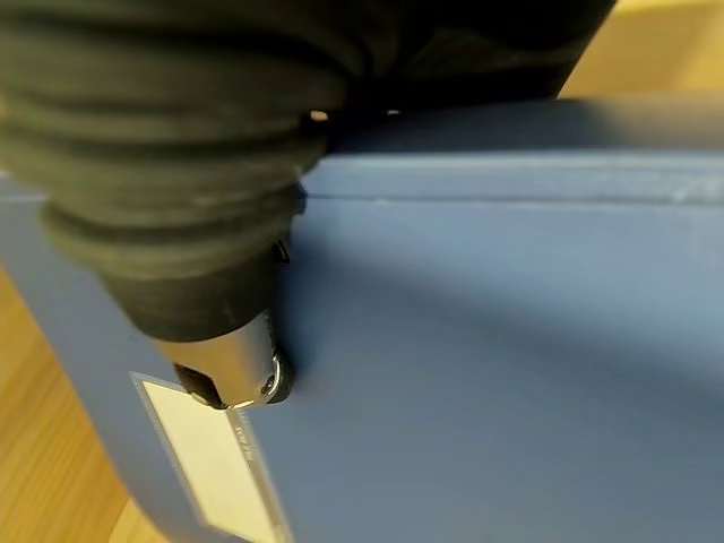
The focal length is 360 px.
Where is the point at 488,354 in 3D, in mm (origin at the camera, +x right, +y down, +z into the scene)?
(32, 15, 78)

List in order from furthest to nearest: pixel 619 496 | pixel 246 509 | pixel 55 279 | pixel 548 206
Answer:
pixel 246 509
pixel 55 279
pixel 619 496
pixel 548 206

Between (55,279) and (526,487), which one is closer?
(526,487)

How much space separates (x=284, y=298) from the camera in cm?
9.0

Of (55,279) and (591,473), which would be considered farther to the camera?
(55,279)

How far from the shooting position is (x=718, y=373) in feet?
0.21

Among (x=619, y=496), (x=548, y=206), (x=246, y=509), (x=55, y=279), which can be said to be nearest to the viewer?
(x=548, y=206)

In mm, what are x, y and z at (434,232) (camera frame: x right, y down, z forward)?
(18, -11, 69)

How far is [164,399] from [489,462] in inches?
4.57

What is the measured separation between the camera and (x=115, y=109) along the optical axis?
0.05 m

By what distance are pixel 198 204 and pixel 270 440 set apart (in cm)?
9.4

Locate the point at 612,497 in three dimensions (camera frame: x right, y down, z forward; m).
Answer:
(0.063, 0.049, 0.083)

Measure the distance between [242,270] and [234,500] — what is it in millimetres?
125

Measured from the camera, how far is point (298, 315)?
9.1 centimetres

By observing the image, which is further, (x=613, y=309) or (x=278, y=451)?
(x=278, y=451)

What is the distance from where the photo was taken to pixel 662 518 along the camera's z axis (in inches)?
3.18

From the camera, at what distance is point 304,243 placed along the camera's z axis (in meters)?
0.08

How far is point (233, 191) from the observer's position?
0.06 m

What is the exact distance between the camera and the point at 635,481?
0.08m

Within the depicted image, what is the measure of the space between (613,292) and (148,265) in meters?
0.09

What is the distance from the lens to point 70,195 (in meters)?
0.06

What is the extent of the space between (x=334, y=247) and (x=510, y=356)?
0.146ft

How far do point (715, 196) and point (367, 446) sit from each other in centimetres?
9.5
